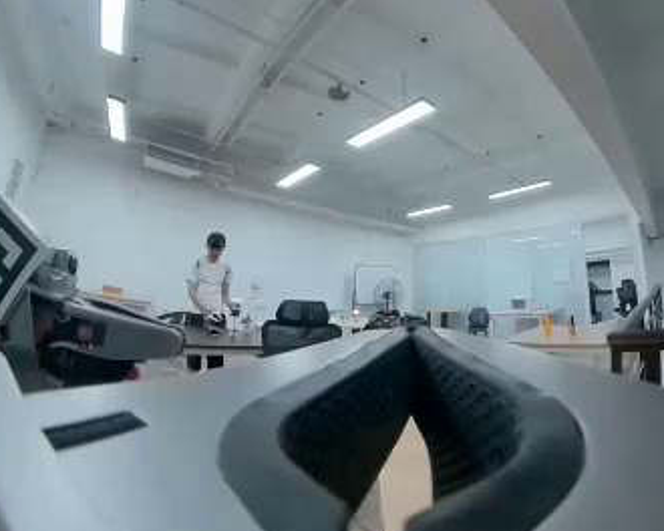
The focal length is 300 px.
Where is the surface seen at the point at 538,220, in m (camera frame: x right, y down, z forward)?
(3.752, -0.676, 4.715)

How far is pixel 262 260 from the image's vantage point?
19.409 ft

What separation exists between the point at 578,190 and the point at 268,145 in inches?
223.84

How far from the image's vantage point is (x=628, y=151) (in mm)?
1432

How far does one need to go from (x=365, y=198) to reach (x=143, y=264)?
14.578ft

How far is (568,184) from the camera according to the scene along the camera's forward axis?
428.2 centimetres

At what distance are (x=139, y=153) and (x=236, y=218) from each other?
6.689ft

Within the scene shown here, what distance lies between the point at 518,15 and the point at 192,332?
294.8cm

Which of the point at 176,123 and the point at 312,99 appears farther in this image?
the point at 176,123

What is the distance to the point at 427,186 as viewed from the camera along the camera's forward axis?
252.10 inches

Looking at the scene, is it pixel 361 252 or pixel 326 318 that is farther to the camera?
pixel 361 252

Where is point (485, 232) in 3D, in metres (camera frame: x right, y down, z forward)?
(2.991, -0.553, 5.457)

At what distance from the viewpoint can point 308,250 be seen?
6335mm

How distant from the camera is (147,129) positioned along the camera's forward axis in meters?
4.437

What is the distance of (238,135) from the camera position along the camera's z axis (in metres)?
4.803

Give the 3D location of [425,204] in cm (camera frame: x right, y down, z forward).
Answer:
(207.2, -133.5, 651.3)

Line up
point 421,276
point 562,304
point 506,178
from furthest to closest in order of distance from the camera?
1. point 421,276
2. point 506,178
3. point 562,304

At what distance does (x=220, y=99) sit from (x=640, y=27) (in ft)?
16.443

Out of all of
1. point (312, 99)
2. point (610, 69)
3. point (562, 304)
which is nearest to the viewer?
point (610, 69)

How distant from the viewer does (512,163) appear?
4.971 metres

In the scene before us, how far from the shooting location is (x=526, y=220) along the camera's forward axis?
488.2 centimetres

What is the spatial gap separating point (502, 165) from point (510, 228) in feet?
4.131

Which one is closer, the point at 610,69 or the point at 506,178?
the point at 610,69
